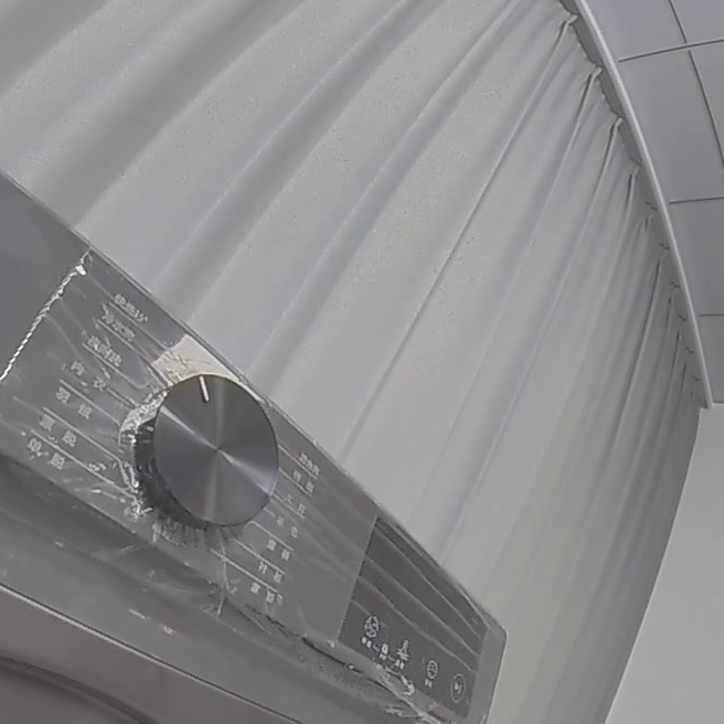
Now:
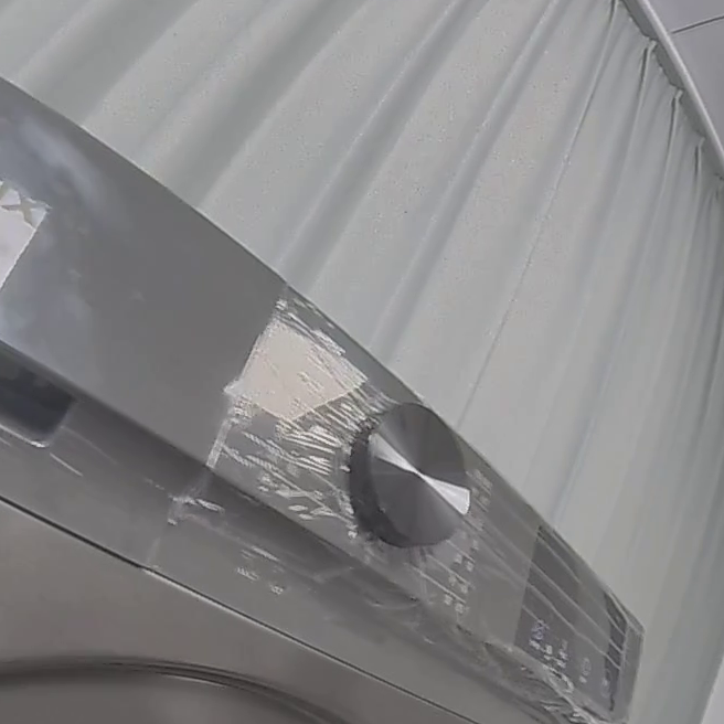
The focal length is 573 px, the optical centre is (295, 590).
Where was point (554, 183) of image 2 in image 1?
[478, 197]
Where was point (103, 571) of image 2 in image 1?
out of view
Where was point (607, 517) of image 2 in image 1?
[509, 528]
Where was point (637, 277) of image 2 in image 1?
[555, 296]
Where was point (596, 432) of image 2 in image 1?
[502, 444]
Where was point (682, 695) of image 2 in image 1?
[581, 707]
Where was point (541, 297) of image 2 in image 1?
[454, 307]
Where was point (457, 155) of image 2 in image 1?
[381, 159]
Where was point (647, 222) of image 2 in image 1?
[571, 244]
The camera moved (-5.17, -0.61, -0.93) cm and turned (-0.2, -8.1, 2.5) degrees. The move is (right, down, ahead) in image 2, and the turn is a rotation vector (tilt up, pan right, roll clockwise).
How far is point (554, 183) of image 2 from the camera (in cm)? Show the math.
In image 1: (478, 197)
Lens distortion: too large to triangulate
Depth ~ 106.2 cm
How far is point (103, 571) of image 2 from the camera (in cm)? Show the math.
In image 1: out of view, so can't triangulate
Depth ~ 18.3 cm
